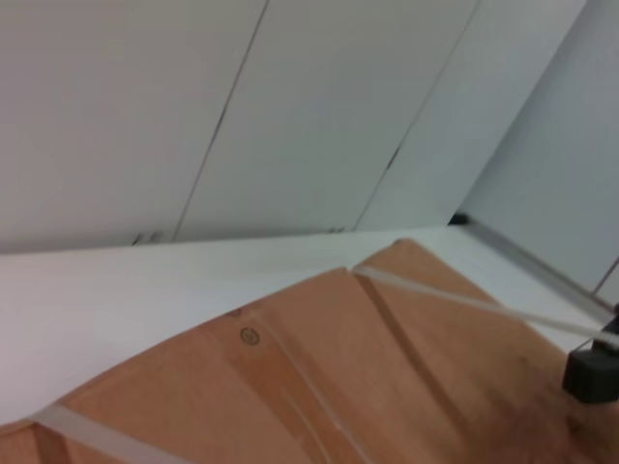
line length the spot at pixel (515, 114) to the spot at pixel (232, 42) (m)	0.77
the spot at pixel (515, 114) range from camera (m)	1.23
the spot at pixel (557, 282) z distance from camera (m)	1.26
camera distance the spot at pixel (566, 341) minus the spot at pixel (232, 42) (m)	0.35
which farther the spot at pixel (135, 31) vs the spot at pixel (446, 229)	spot at pixel (446, 229)
depth reading for the spot at pixel (571, 273) (m)	1.23
d(the spot at pixel (135, 31), the spot at pixel (557, 282)) (m)	1.02
